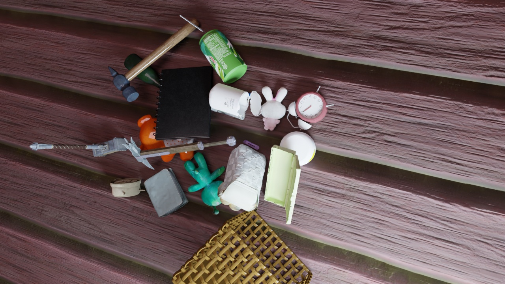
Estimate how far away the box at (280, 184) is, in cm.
96.7
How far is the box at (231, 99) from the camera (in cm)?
103.9
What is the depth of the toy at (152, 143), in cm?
111.3
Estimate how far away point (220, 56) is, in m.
1.015
